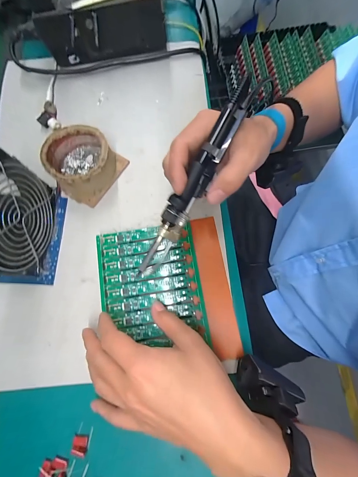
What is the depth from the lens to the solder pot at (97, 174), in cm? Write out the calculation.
Edge pixels: (48, 135), (112, 186)
Actual size across the line of sight ≈ 10.9 cm
Apparent size = √((112 - 48)² + (186 - 135)²) = 82 px
Focal length ≈ 230 px
Distance = focal length × actual size / apparent size = 230 × 10.9 / 82 = 30.6 cm
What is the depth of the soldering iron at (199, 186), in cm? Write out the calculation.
Edge pixels: (249, 90), (140, 275)
Actual size across the line of sight ≈ 20.1 cm
Apparent size = √((249 - 140)² + (275 - 90)²) = 215 px
Distance = focal length × actual size / apparent size = 230 × 20.1 / 215 = 21.5 cm
